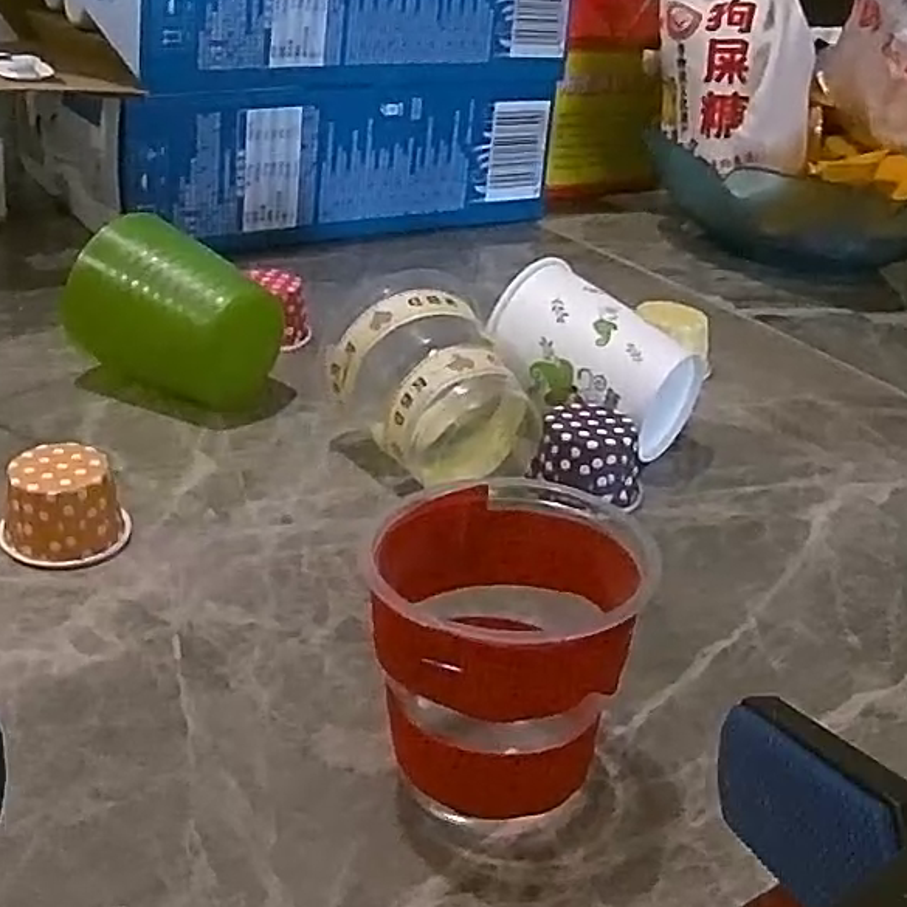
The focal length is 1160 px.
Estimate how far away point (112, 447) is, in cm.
46.3
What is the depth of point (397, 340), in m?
0.432
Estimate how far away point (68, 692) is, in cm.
32.9
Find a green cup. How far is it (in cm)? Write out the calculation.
Pixel: (165, 313)
Edge pixels: (77, 258), (269, 373)
Size in pixels = √((269 − 77)² + (373 − 258)²) = 224 px
True size ≈ 9.8 cm
Distance from the camera = focal length × true size ÷ size in pixels = 1160 × 9.8 ÷ 224 = 50.8 cm
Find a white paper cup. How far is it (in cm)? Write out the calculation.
Pixel: (560, 327)
Edge pixels: (499, 297), (688, 419)
Size in pixels = √((688 − 499)² + (419 − 297)²) = 225 px
True size ≈ 9.4 cm
Distance from the camera = focal length × true size ÷ size in pixels = 1160 × 9.4 ÷ 225 = 48.5 cm
